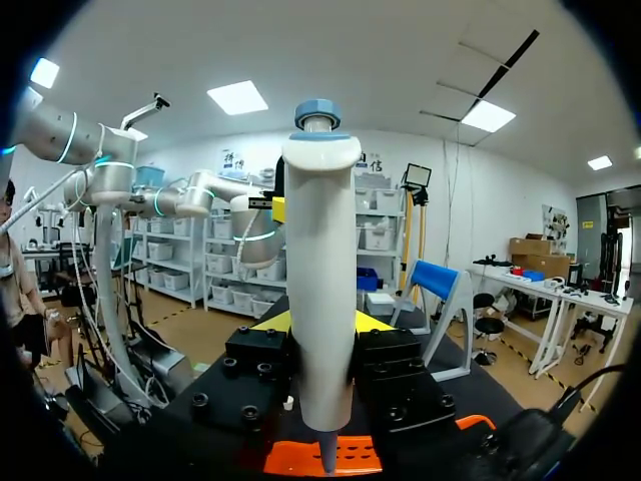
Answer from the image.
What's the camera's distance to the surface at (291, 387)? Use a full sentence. The distance between the camera and the surface at (291, 387) comes out to 1.2 feet.
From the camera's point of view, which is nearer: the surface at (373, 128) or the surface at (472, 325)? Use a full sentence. Comparing how far the surface at (373, 128) and the surface at (472, 325) are from the camera, the nearer is the surface at (472, 325).
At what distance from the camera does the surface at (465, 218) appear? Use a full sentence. Seen from the camera, the surface at (465, 218) lies at a depth of 8.4 feet.
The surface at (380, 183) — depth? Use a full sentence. The surface at (380, 183) sits 8.8 feet from the camera.
